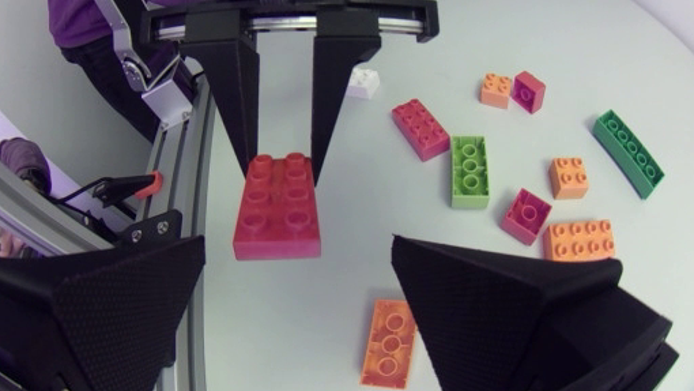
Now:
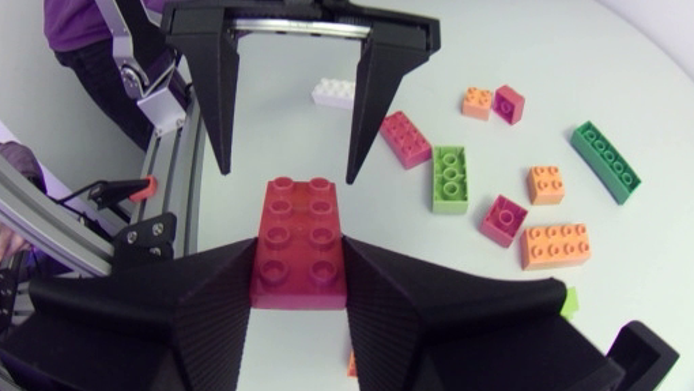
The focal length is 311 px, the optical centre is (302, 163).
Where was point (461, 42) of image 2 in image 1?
[476, 28]
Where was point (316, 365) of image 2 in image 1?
[327, 371]
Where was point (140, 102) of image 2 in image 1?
[145, 96]
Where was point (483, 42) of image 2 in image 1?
[499, 28]
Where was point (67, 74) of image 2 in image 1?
[74, 70]
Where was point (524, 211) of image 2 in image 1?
[548, 206]
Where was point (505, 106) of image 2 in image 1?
[525, 94]
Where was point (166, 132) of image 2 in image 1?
[172, 126]
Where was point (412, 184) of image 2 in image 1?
[430, 177]
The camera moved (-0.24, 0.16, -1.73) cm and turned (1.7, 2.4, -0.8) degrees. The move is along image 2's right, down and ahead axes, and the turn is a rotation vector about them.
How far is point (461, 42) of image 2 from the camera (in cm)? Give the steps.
In image 1: (476, 28)
Lens distortion: too large to triangulate
Estimated depth ≈ 40.2 cm
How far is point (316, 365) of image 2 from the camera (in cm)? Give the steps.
In image 1: (327, 371)
Lens distortion: too large to triangulate
Estimated depth ≈ 20.7 cm
